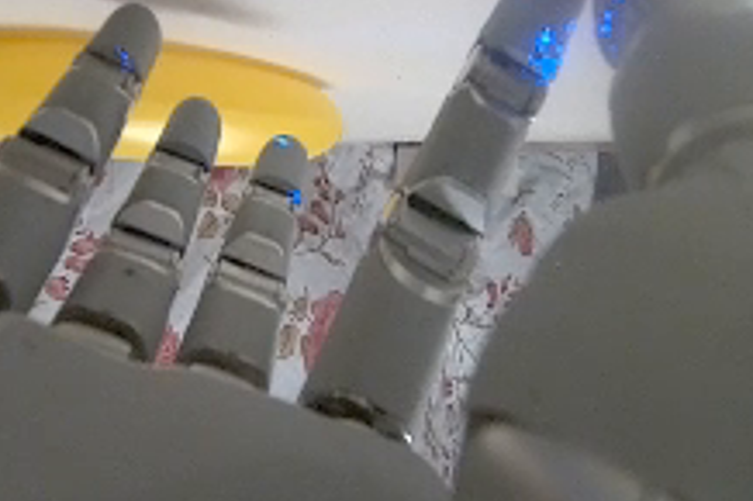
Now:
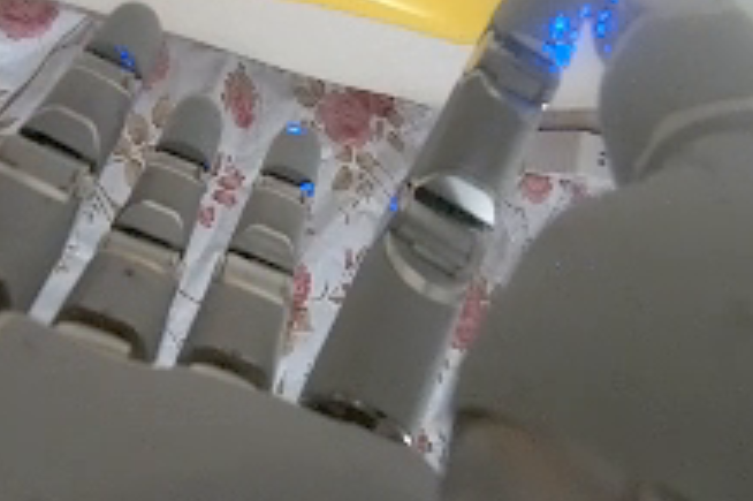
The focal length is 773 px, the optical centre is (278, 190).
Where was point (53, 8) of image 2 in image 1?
out of view
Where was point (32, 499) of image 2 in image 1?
on the gripper
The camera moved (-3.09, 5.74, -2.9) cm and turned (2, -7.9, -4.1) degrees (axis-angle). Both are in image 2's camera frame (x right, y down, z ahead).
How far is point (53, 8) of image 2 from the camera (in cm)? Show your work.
Match in image 1: out of view, so can't triangulate
Depth by eye ≈ 55.2 cm
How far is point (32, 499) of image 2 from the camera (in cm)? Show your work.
Match in image 1: it moves with the camera, so can't triangulate
Depth by eye ≈ 5.8 cm
